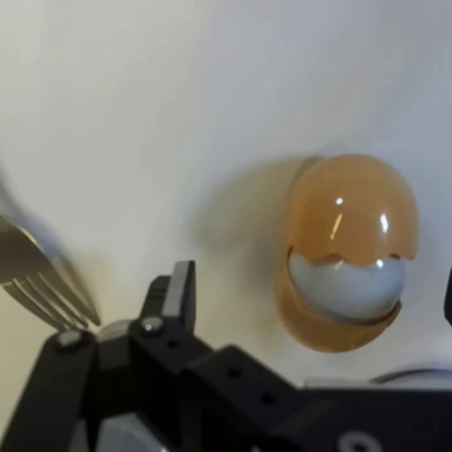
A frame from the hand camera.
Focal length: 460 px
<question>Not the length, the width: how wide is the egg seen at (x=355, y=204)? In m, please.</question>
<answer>0.035</answer>
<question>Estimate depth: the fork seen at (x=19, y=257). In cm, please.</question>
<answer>18.4</answer>
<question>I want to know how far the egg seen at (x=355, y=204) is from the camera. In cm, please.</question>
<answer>14.1</answer>
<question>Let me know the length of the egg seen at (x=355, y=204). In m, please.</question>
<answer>0.067</answer>
